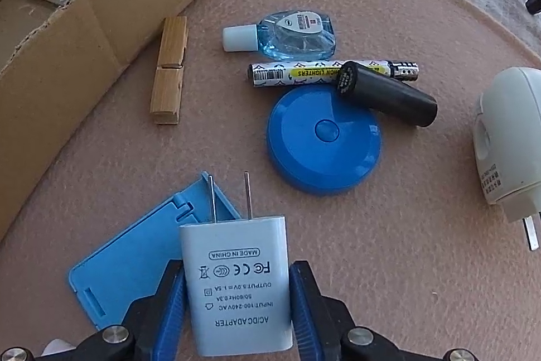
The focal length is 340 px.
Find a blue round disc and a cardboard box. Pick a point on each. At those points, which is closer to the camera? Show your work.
Blue round disc: pixel (323, 142), depth ≈ 13.8 cm
Cardboard box: pixel (10, 44), depth ≈ 17.5 cm
Depths: 13.8 < 17.5
Answer: blue round disc
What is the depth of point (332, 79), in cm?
14.4
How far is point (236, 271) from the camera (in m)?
0.109
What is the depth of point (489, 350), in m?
0.118
